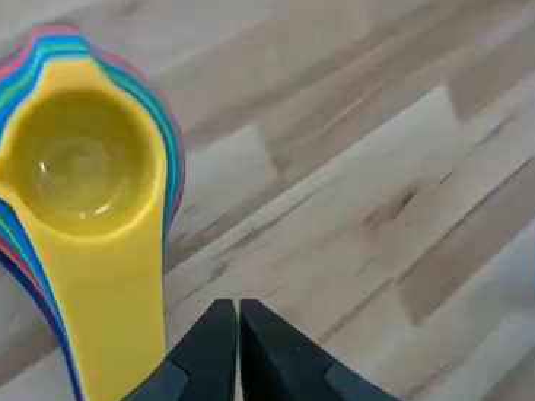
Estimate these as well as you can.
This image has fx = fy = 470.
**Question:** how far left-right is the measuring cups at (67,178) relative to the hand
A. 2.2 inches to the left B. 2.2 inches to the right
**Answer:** A

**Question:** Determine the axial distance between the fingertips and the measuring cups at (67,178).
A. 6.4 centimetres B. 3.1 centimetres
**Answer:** A

